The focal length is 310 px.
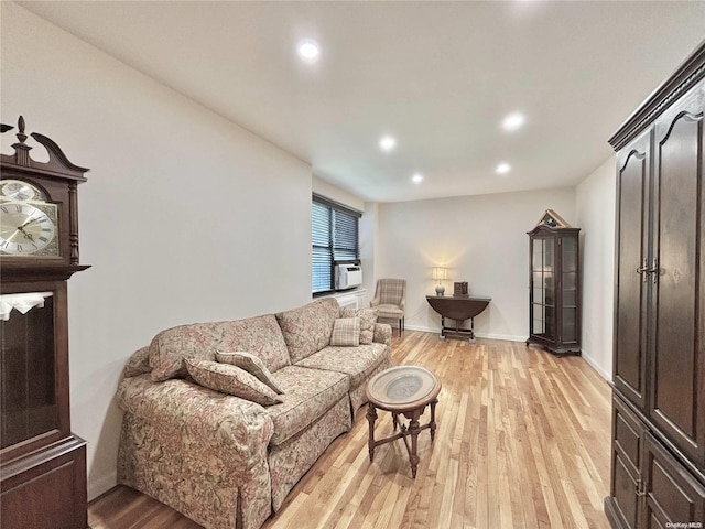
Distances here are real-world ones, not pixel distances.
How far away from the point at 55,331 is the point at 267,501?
1266 millimetres

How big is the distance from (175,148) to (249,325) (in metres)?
1.43

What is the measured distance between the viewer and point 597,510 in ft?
5.36

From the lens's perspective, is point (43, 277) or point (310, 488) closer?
point (43, 277)

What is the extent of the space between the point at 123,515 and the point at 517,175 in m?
4.97

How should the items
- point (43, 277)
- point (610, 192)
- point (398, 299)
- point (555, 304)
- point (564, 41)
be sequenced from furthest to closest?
point (398, 299) > point (555, 304) > point (610, 192) > point (564, 41) > point (43, 277)

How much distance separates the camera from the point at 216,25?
1.51 metres

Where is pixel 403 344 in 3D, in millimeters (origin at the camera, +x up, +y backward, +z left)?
(-1294, -4945, -830)

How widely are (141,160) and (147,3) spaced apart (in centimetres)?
87

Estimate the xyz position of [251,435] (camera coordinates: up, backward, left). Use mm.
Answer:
(-797, -1421, 469)

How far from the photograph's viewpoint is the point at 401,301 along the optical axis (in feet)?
18.9

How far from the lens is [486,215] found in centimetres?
535

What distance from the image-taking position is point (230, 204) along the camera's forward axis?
2.60m

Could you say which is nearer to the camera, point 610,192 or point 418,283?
point 610,192

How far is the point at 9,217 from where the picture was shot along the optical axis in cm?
119

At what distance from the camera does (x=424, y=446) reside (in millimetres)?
2223

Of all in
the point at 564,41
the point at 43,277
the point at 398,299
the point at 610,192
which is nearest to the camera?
the point at 43,277

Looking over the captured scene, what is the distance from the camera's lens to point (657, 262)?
1.20 meters

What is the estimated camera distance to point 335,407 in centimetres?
227

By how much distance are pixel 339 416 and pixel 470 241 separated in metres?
4.16

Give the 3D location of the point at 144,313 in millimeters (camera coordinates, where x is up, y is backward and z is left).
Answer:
(-317, -1977, 1345)

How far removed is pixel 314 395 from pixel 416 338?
360cm

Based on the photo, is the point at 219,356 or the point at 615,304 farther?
the point at 219,356
